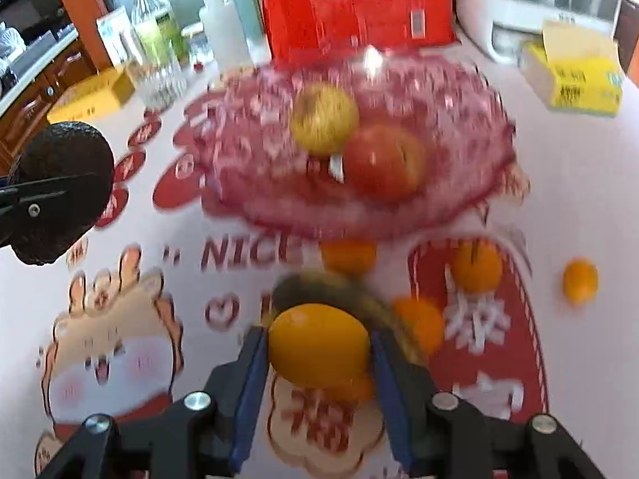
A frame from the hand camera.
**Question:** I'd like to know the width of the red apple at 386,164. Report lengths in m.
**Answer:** 0.068 meters

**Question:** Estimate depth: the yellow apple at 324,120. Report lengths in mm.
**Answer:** 290 millimeters

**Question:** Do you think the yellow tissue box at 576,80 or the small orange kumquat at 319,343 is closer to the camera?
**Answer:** the small orange kumquat

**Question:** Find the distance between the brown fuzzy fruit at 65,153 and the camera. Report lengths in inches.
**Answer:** 4.5 inches

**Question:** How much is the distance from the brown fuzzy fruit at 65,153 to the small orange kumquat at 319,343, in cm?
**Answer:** 13.1 centimeters

